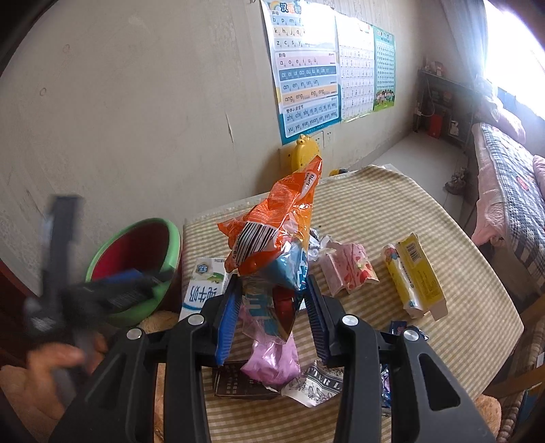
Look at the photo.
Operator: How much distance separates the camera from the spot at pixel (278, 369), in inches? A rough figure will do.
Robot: The distance between the lens and the spot at pixel (278, 369) is 7 in.
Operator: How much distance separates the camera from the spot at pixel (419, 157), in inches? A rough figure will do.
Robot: The distance between the lens and the spot at pixel (419, 157) is 53 in.
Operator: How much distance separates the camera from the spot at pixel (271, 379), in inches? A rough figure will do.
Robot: The distance between the lens and the spot at pixel (271, 379) is 7 in.
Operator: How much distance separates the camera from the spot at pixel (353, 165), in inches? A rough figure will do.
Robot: The distance between the lens and the spot at pixel (353, 165) is 46 in.
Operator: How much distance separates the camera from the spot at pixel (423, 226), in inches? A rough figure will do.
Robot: The distance between the lens and the spot at pixel (423, 226) is 13 in.
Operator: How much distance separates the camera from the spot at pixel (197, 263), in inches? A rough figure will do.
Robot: The distance between the lens and the spot at pixel (197, 263) is 12 in.
